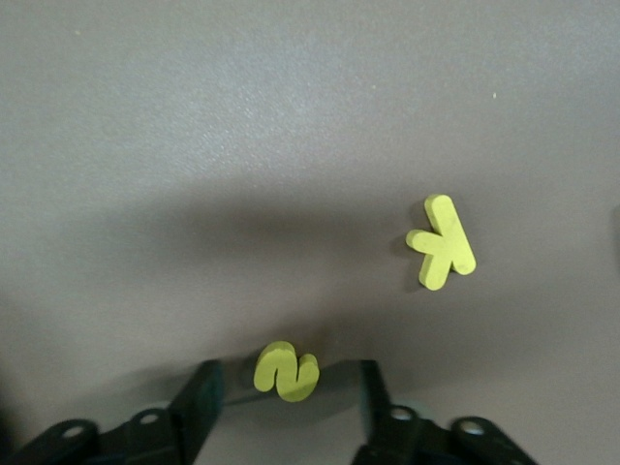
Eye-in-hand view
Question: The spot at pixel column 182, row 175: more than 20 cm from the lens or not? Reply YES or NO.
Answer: NO.

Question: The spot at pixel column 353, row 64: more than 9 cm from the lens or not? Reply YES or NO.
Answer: YES.

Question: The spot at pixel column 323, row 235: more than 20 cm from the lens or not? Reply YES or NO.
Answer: NO.

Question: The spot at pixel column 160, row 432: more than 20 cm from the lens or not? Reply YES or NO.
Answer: NO.

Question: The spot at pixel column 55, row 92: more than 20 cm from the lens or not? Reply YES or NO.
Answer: NO.

